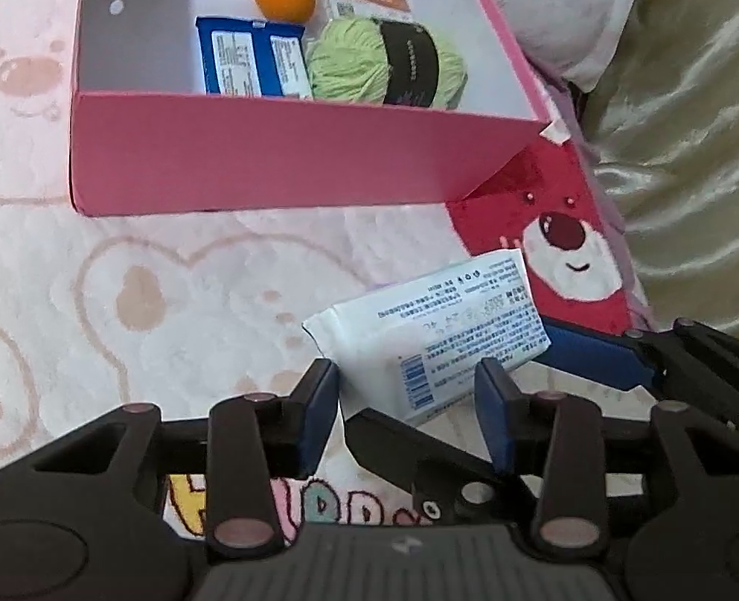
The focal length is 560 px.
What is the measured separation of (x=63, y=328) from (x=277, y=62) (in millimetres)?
226

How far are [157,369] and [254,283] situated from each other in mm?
78

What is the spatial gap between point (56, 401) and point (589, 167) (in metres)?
0.493

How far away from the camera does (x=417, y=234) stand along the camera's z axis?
1.260ft

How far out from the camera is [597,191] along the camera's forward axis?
502 millimetres

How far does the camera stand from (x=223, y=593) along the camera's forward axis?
2.08 inches

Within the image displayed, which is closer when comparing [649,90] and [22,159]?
[22,159]

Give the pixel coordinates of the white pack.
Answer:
(434,325)

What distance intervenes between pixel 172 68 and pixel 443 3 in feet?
0.722

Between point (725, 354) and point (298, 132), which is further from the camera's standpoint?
point (298, 132)

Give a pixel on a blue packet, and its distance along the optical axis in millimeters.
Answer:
(248, 61), 347 millimeters

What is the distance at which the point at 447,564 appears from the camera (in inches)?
2.29

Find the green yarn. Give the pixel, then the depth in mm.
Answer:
(353, 68), 340 mm

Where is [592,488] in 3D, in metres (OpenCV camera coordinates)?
(0.030, 0.027, 0.070)

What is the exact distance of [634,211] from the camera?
0.755 metres

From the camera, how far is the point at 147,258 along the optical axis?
0.295 m

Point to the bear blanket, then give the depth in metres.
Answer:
(25, 303), 0.253 metres

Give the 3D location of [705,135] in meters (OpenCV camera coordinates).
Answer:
(0.505, -0.238, 0.701)

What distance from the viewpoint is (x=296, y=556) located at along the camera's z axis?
2.34 inches

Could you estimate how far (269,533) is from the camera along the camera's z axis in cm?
6.4

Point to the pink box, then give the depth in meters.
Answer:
(286, 161), 0.292 meters

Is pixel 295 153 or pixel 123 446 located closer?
pixel 123 446
